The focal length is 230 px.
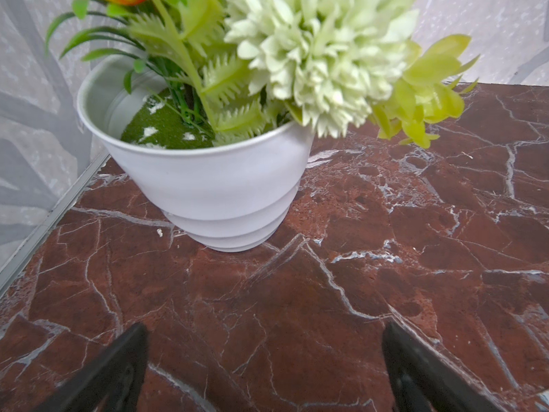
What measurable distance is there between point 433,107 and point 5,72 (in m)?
0.373

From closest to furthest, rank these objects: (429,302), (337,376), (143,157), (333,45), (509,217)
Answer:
(333,45) < (143,157) < (337,376) < (429,302) < (509,217)

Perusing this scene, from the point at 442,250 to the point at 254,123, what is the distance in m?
0.185

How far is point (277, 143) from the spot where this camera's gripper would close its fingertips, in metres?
0.074

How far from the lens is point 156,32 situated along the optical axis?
3.09 inches

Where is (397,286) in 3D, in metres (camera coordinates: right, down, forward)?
(0.091, 0.056, 0.175)

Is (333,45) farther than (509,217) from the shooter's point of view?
No

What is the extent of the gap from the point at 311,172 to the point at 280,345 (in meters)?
0.152

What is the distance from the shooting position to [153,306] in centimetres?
16.5

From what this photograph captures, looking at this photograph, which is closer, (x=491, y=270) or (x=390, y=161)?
(x=491, y=270)

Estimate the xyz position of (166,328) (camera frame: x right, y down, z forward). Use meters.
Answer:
(-0.075, 0.079, 0.157)

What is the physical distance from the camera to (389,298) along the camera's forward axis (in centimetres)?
16.9

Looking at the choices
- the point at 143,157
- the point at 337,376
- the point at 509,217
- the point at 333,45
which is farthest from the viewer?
the point at 509,217

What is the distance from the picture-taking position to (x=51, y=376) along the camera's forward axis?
14.1 centimetres

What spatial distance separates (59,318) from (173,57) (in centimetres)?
18.7

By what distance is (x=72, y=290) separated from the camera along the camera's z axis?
0.562ft

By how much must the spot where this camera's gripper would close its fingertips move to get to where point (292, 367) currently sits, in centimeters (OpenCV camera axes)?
(1.4, 4.5, 4.9)

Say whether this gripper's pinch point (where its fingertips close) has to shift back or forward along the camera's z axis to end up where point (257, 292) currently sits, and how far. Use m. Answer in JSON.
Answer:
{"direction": "forward", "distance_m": 0.076}

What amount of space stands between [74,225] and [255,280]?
17.4 cm

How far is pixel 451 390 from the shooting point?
0.064 meters

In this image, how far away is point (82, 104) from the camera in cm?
10.5

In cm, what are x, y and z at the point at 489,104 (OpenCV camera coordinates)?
(28.5, -12.6, 31.3)

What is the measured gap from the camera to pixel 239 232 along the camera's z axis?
146 millimetres

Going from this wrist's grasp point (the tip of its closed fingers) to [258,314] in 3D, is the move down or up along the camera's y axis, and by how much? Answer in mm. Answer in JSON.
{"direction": "down", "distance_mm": 21}

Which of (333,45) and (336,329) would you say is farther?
(336,329)

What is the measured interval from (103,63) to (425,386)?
0.200m

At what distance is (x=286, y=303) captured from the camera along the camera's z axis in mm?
167
